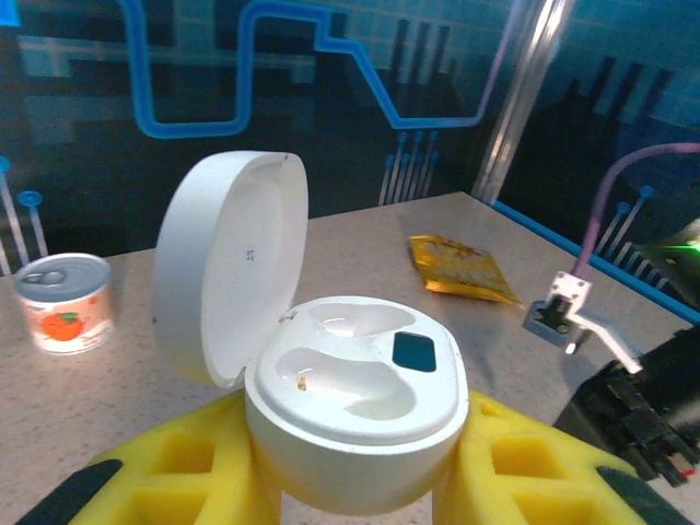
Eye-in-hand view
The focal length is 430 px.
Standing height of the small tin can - 0.061 m
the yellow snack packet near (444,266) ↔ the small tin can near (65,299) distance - 0.446 m
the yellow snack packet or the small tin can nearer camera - the small tin can
